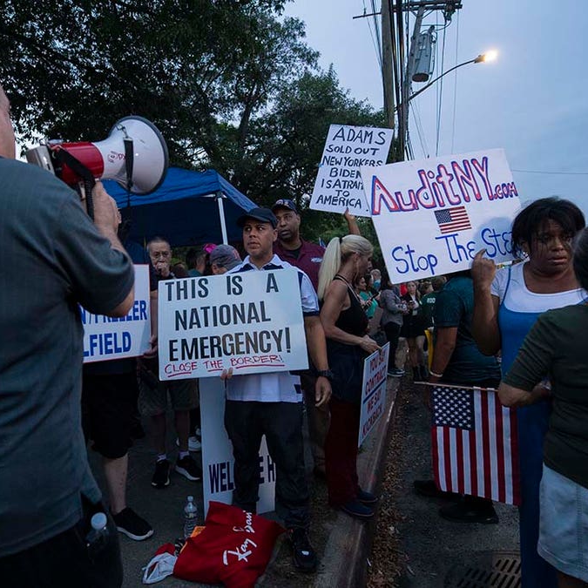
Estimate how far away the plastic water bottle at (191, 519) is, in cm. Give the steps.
Edge pixels: (189, 495), (188, 538)
Real span ~ 25.7 cm
Span in the image = sqrt((189 - 188)**2 + (538 - 495)**2) = 43 px
Focal length ~ 530 px
Distance = focal length * real span / span in the image = 530 * 25.7 / 43 = 316.8 cm
